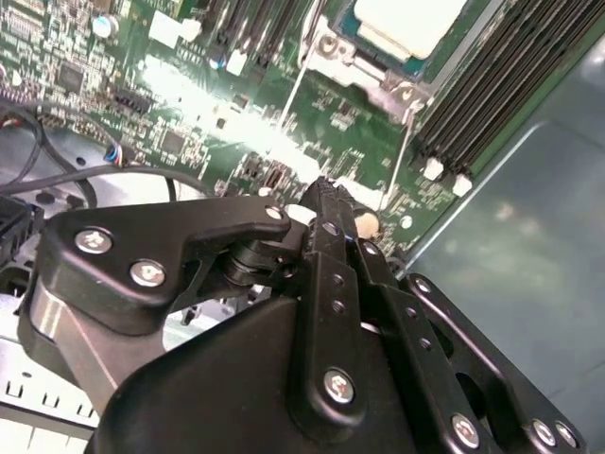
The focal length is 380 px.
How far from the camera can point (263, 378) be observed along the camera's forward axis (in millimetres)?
64

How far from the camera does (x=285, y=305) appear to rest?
84 mm

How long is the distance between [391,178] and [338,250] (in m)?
0.121

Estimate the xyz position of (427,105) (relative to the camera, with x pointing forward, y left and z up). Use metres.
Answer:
(0.197, -0.067, 0.063)

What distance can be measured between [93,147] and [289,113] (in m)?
0.121

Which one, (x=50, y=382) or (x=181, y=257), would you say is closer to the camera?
(x=181, y=257)

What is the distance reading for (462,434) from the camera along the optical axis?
2.55 inches

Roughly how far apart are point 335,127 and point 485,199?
94 mm

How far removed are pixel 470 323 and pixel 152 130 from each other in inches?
7.17

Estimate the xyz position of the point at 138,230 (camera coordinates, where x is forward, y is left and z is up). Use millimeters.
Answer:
(77, 34, -1)

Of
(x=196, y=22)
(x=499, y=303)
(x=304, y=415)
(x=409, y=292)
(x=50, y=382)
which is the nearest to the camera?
(x=304, y=415)

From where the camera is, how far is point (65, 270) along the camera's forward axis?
63 mm

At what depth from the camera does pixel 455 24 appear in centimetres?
17.5

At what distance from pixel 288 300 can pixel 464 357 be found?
53mm

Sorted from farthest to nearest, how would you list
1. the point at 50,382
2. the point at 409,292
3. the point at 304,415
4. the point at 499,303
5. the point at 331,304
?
1. the point at 499,303
2. the point at 50,382
3. the point at 409,292
4. the point at 331,304
5. the point at 304,415

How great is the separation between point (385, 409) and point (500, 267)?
202mm

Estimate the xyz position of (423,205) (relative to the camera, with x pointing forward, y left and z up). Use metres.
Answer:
(0.231, -0.075, 0.012)

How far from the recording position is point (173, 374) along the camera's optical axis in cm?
5.7

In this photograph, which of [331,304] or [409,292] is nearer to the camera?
[331,304]

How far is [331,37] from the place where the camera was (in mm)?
174

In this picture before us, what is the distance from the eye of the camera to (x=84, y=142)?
8.70 inches

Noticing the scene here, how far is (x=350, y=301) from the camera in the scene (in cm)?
8.7

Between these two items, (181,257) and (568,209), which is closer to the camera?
(181,257)
